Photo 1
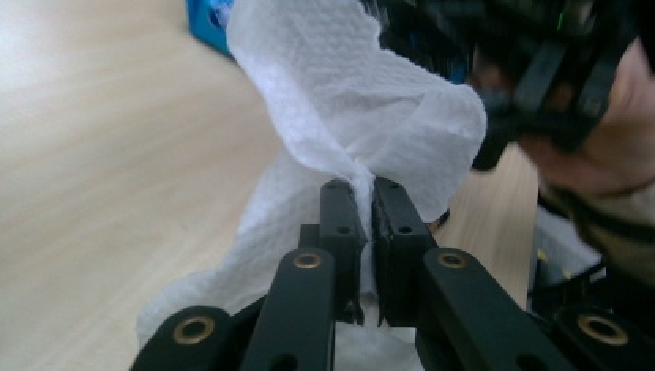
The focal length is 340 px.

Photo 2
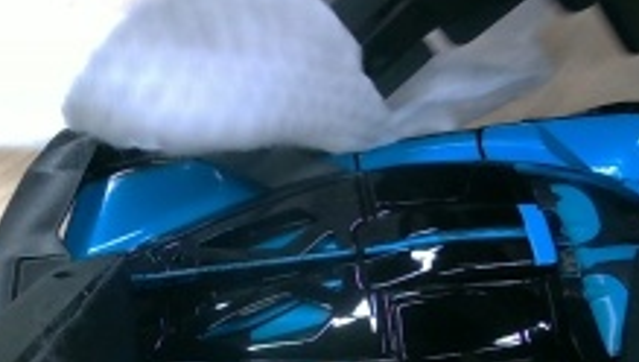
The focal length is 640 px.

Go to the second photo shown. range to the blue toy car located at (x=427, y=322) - 3.8 inches
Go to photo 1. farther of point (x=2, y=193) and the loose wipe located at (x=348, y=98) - point (x=2, y=193)
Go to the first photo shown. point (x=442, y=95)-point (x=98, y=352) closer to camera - point (x=442, y=95)
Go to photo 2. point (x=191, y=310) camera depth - 4.0 inches
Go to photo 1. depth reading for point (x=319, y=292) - 2.4 inches
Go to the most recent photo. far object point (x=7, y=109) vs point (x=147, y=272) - point (x=7, y=109)
